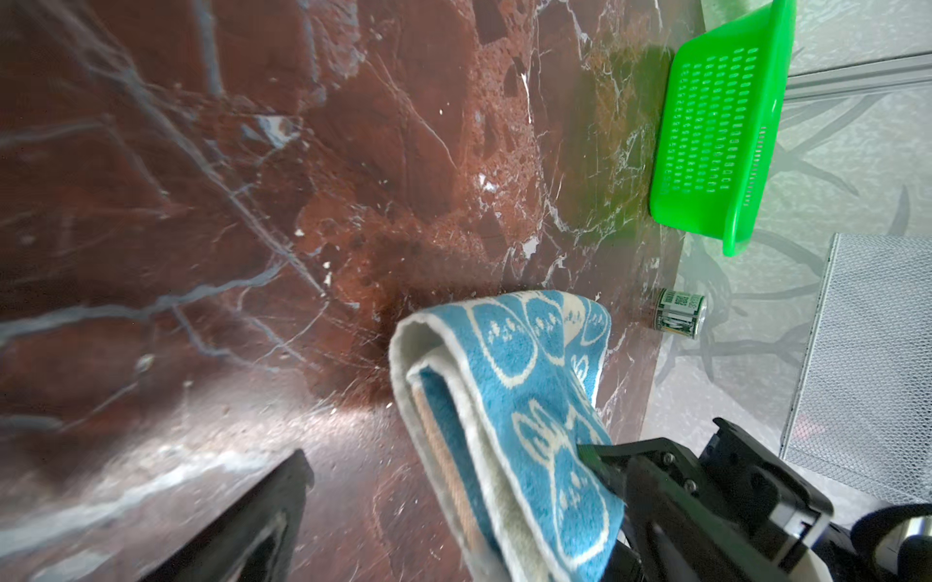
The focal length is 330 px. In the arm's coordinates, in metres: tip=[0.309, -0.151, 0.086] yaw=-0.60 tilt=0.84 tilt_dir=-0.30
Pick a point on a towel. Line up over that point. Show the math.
Towel: pixel (496, 362)
Going straight down, the gripper lands at: (334, 382)
Gap right in the image ≈ 0.050 m
Gap up in the image ≈ 0.008 m
Image right, in the arm's axes = (cos(yaw), sin(yaw)) = (cos(-0.60), sin(-0.60)) = (0.825, -0.565)
Image up, in the arm's axes = (-sin(yaw), cos(yaw)) = (0.565, 0.825)
Move = gap right * image right + gap up * image up = 0.050 * (0.825, -0.565) + 0.008 * (0.565, 0.825) = (0.046, -0.022) m
New position = tip + move = (0.309, -0.151) + (0.046, -0.022) = (0.355, -0.173) m
Distance to move = sqrt(0.046^2 + (-0.022)^2) = 0.051 m
Lined up before the move (within 0.02 m)? 0.051 >= 0.02, so no
